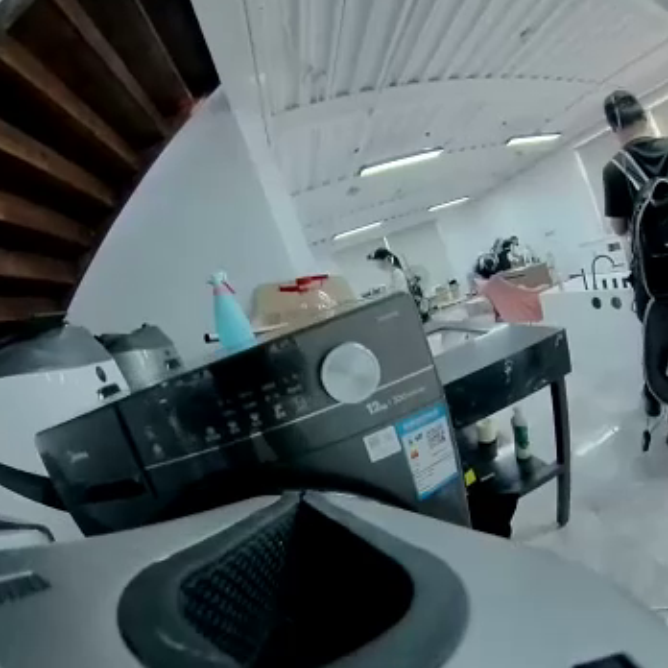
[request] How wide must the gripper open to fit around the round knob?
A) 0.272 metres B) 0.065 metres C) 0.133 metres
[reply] B)
